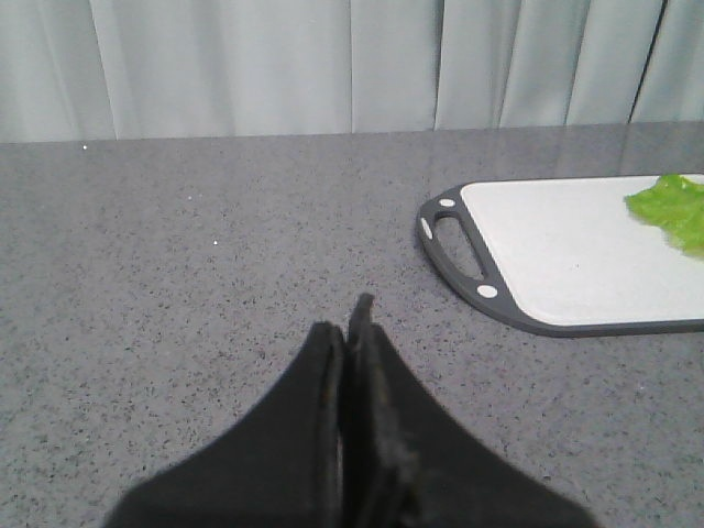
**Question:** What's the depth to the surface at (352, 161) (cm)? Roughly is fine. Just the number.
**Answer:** 66

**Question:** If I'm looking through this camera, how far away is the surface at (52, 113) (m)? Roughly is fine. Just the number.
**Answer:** 0.70

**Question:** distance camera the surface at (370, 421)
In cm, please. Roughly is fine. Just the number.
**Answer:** 9

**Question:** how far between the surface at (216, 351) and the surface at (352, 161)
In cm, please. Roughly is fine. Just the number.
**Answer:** 34

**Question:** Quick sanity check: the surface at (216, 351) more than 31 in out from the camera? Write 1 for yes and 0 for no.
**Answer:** 0

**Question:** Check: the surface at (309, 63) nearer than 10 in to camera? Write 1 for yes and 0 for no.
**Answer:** 0

